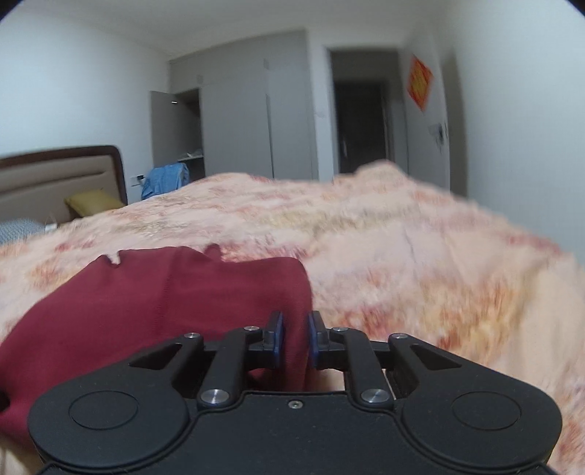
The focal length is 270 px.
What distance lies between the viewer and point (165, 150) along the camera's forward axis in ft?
9.372

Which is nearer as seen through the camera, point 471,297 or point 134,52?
point 471,297

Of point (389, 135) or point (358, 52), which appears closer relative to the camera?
point (358, 52)

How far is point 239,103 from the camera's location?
2.703m

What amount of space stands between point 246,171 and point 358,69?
233.1 cm

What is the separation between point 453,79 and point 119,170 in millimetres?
3217

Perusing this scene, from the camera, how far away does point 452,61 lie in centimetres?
185.5

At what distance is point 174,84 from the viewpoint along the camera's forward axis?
2.725 metres

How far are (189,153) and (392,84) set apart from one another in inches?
122.73

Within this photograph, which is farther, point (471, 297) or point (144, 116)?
point (144, 116)

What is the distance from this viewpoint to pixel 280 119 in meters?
2.707

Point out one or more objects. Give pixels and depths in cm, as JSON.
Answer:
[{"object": "wardrobe", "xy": [186, 128], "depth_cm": 318.3}]

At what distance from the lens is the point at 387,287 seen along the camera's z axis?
25.1cm

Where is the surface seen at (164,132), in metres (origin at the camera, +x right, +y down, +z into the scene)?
(-1.564, -1.419, 2.795)

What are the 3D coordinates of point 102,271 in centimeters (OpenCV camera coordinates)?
(-22.5, 2.4, 26.2)

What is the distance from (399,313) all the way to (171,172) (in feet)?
9.454

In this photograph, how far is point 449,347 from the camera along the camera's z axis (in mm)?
164

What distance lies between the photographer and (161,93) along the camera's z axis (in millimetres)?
2623
